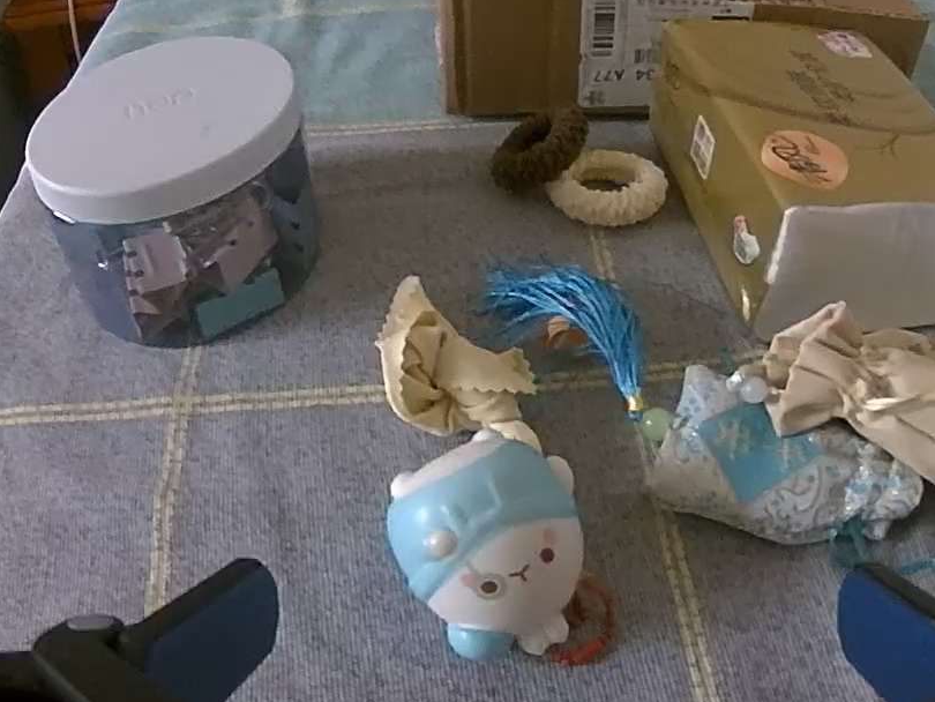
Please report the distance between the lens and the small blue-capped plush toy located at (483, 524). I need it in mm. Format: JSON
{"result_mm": 192}
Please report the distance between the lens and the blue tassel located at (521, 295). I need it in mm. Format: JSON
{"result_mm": 287}
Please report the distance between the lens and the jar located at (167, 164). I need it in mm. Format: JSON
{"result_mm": 236}
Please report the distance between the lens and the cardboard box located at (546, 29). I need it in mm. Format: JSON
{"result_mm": 341}
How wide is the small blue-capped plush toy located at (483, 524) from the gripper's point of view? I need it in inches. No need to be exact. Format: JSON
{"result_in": 2}
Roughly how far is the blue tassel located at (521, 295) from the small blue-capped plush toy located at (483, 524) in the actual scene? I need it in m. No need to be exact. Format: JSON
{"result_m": 0.11}
